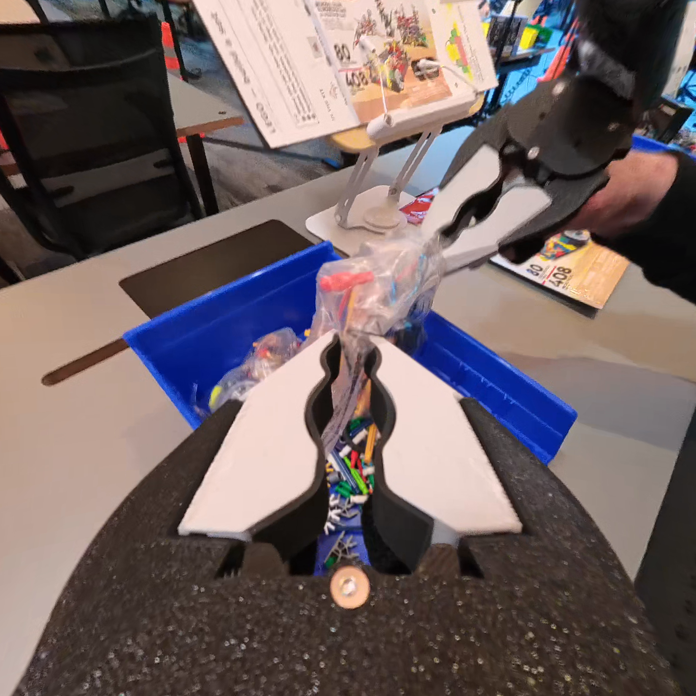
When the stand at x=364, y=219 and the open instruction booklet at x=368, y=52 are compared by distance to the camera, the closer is the open instruction booklet.
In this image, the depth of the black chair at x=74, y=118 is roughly 973 millimetres.
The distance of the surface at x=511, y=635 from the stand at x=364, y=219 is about 590 millimetres.
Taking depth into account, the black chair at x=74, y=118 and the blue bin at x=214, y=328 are 1070 millimetres apart.
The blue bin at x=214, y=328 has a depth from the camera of 317 millimetres.
